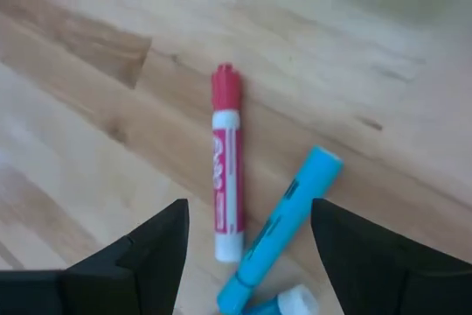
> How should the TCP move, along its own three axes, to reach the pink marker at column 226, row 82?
0.009 m left, 0.038 m up and 0.080 m forward
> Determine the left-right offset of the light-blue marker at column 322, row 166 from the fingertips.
0.041 m right
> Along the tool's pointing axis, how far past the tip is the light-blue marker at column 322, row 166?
Roughly 0.041 m
